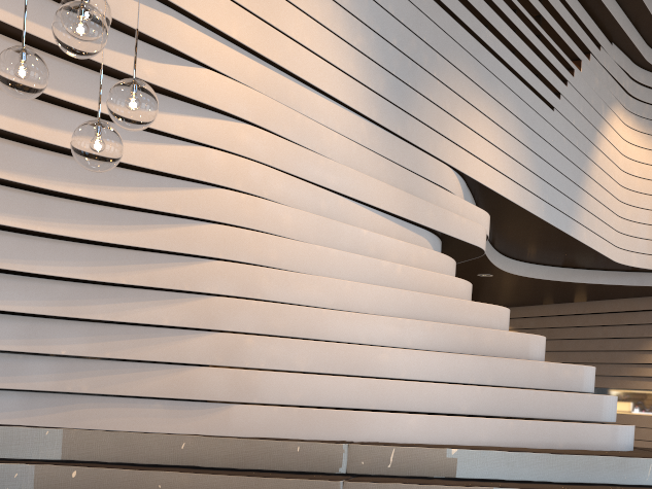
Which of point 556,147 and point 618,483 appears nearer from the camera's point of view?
point 618,483

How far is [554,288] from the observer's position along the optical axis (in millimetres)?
12177

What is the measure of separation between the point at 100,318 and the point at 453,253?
3.76 metres

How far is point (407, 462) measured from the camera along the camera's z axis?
15.4 ft

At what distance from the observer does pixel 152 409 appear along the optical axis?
14.8 ft

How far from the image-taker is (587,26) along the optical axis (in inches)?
385

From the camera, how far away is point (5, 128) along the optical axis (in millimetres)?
3916

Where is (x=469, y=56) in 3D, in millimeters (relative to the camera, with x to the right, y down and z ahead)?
(1083, -1398, 7176)

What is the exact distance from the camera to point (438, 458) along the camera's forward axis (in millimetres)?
4721

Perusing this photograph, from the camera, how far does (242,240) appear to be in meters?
4.74

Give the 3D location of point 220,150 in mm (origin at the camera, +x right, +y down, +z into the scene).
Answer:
(-529, -462, 4749)

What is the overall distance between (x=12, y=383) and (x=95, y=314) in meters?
0.51

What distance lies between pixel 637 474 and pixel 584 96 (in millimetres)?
5487

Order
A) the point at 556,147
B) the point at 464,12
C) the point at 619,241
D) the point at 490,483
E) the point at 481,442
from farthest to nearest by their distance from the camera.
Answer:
the point at 619,241 > the point at 556,147 > the point at 464,12 > the point at 481,442 > the point at 490,483

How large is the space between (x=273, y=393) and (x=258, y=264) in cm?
68

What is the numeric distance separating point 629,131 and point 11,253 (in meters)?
8.66

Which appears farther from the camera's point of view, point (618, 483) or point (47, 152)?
point (618, 483)

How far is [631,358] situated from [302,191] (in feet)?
29.3

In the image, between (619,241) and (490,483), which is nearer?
(490,483)

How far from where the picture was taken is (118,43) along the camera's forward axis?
13.8ft

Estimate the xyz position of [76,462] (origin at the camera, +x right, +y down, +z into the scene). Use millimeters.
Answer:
(-1247, 1081, 4445)

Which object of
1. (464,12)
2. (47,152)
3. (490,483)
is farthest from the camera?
(464,12)

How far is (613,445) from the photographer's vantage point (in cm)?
540
